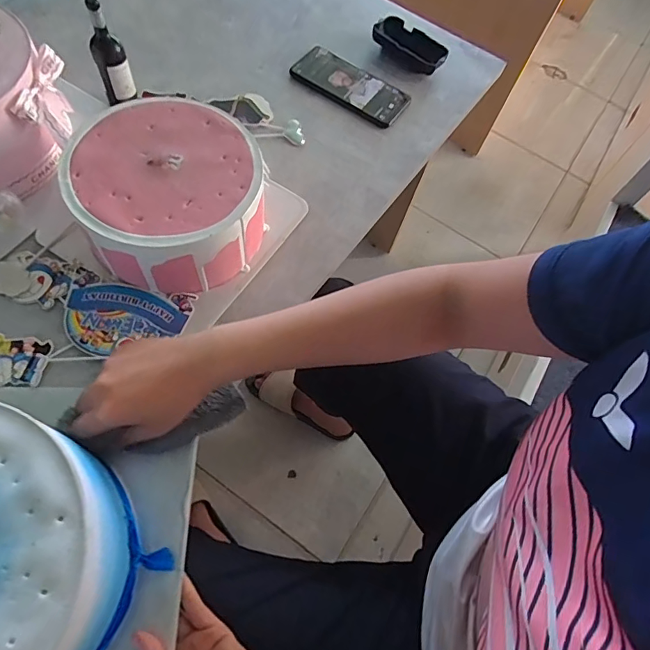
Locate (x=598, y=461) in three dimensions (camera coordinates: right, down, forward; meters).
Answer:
(0.140, 0.070, 0.232)

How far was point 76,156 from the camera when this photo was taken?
15.91 inches

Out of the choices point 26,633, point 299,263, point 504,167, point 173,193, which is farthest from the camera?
point 504,167

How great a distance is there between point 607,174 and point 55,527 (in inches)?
56.96

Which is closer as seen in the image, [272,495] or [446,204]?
[272,495]

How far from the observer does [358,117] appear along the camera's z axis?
1.951 ft

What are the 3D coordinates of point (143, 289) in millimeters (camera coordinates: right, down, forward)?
(-177, -34, 441)

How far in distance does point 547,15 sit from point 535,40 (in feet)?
0.38

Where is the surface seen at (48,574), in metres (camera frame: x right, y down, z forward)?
(-0.154, 0.139, 0.252)

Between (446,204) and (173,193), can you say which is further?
(446,204)

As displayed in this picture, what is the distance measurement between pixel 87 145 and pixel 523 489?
1.472ft

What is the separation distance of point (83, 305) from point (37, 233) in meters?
0.10

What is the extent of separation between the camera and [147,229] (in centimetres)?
38.4

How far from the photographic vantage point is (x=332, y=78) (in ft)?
1.99

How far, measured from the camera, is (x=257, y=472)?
84.7 centimetres

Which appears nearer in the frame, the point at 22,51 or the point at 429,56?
the point at 22,51

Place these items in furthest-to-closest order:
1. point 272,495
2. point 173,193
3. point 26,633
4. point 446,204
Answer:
point 446,204 → point 272,495 → point 173,193 → point 26,633

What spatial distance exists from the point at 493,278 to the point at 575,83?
5.663 feet

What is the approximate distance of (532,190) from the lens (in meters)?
1.35

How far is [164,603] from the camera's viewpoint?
0.33 meters

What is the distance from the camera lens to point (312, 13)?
2.250 ft

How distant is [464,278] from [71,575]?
32.3 cm

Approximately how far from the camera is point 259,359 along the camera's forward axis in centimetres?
35.1
